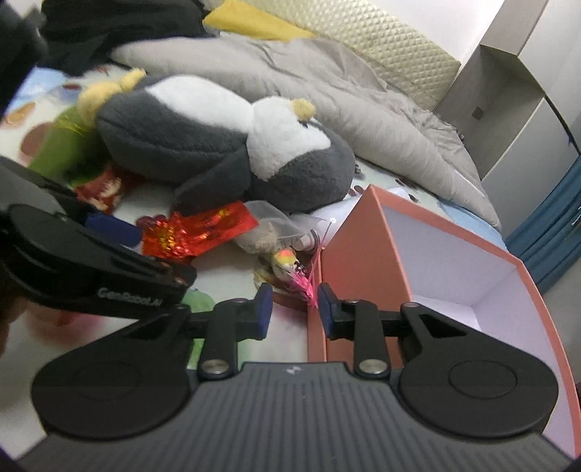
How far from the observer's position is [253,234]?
235mm

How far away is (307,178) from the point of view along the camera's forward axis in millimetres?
261

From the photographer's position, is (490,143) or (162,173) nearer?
(162,173)

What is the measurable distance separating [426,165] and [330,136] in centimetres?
36.8

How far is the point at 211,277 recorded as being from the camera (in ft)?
0.758

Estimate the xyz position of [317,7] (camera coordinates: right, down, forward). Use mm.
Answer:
(147, -1373, 1288)

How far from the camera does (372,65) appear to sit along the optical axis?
148.5 centimetres

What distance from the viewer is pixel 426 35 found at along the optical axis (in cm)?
134.3

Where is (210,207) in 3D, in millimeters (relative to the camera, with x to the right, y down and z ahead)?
(-83, -18, 256)

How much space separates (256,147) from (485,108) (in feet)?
7.038

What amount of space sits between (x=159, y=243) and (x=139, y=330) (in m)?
0.157

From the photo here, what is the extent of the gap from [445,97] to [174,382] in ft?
6.895

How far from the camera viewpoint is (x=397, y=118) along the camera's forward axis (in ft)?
1.892

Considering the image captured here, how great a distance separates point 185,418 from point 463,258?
33.0 cm

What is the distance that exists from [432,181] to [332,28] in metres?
1.396

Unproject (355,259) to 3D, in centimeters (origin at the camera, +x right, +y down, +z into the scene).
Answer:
(4.6, 2.6, 20.0)

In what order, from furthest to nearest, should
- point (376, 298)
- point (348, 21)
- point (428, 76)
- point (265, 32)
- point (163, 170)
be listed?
point (428, 76)
point (348, 21)
point (265, 32)
point (163, 170)
point (376, 298)

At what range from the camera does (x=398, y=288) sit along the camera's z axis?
143 millimetres

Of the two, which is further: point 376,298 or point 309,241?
point 309,241

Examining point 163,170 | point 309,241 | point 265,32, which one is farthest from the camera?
point 265,32

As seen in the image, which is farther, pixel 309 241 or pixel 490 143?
pixel 490 143

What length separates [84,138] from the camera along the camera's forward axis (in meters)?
0.210

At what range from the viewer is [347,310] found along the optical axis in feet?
0.322
